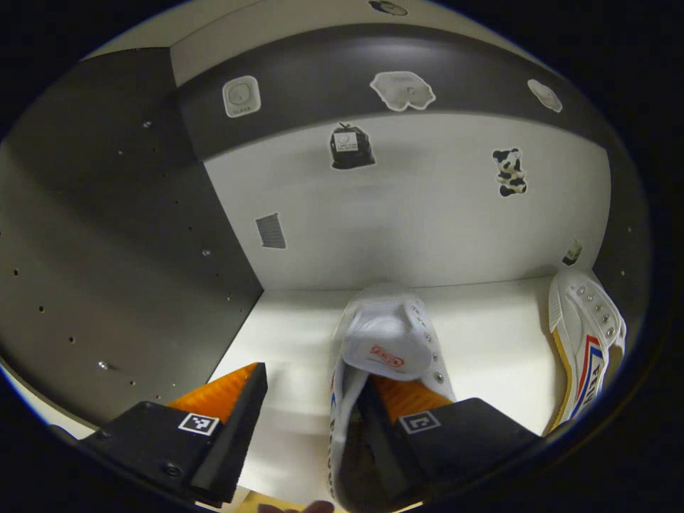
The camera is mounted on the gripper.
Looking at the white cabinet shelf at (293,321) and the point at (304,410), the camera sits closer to the point at (304,410).
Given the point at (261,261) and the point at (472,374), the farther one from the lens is the point at (261,261).
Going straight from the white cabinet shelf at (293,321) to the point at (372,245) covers 14 centimeters.
